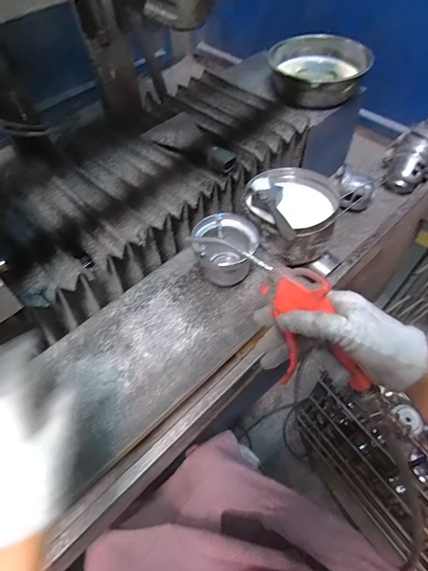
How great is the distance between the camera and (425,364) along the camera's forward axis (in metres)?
0.28

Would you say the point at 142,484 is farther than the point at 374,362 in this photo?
Yes

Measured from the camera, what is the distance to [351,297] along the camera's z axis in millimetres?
318

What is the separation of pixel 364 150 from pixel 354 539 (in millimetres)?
783

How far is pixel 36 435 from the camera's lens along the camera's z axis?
297mm

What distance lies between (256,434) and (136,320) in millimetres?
705

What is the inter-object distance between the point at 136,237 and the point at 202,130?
24.9 centimetres

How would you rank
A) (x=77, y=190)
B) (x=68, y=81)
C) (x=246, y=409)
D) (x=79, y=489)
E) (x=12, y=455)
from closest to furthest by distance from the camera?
(x=12, y=455) → (x=79, y=489) → (x=77, y=190) → (x=68, y=81) → (x=246, y=409)

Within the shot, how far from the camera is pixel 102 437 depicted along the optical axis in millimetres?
432

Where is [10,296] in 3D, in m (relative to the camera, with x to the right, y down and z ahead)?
(-0.212, 0.011, 0.375)

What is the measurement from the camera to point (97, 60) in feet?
2.73

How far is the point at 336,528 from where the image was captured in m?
0.49

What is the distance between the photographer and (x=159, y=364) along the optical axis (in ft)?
1.59

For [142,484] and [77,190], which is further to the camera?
[77,190]

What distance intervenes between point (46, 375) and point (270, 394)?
2.536 ft

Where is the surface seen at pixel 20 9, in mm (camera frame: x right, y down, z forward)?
(-133, -189, 248)

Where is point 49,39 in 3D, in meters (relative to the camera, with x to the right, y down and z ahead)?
(-0.393, -0.589, 0.863)

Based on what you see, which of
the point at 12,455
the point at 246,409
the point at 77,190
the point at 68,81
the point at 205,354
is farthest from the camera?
the point at 246,409

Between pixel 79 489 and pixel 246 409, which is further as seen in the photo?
pixel 246 409

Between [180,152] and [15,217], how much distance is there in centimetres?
27.7

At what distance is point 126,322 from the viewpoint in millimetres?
518

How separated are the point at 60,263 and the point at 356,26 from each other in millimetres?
879

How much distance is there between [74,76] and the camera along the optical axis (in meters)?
0.94
